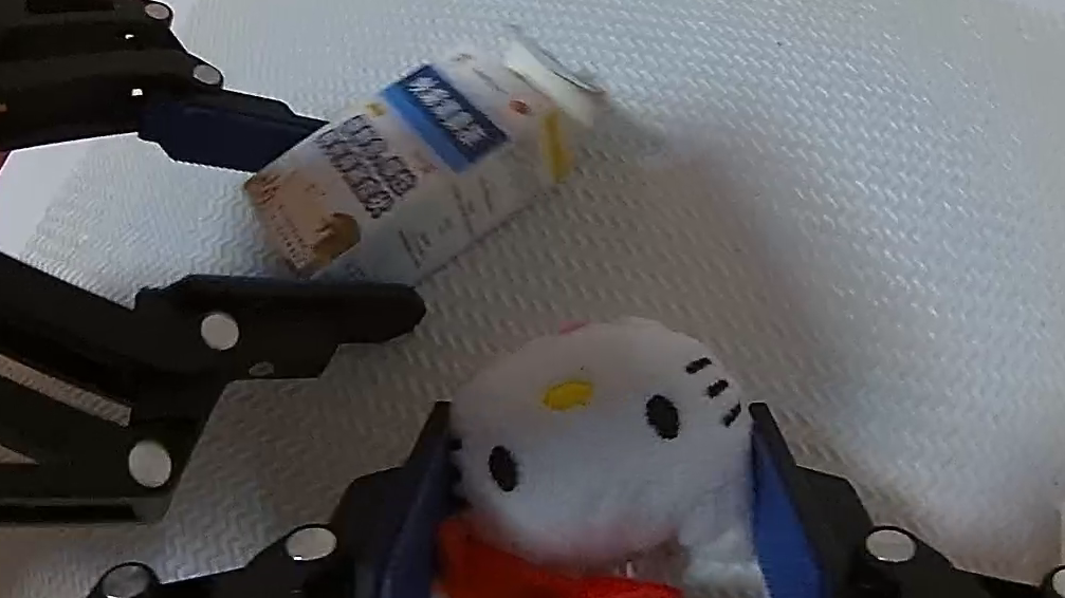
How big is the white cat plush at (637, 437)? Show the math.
Real span ≈ 5.1 cm
Opposite edges: (459, 471), (749, 417)
Span in pixels = √((749 − 459)² + (471 − 417)²) = 295 px
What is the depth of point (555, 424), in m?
0.105
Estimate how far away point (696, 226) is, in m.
0.150
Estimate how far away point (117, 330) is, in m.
0.086
